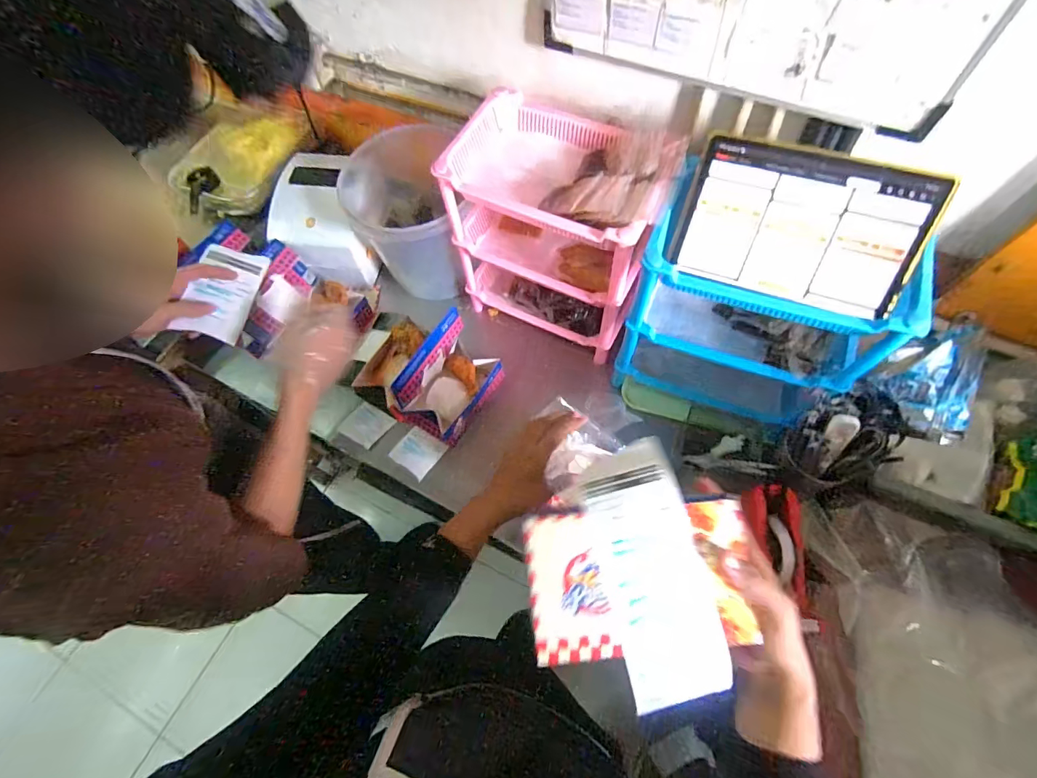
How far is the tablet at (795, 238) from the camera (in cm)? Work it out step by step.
Edges: (683, 200), (924, 250)
Physical span: about 28.7 cm
Apparent span = sqrt((924 - 683)^2 + (250 - 200)^2) = 246 px
Focal length: about 450 px
Depth = focal length * physical span / apparent span = 450 * 28.7 / 246 = 52.5 cm
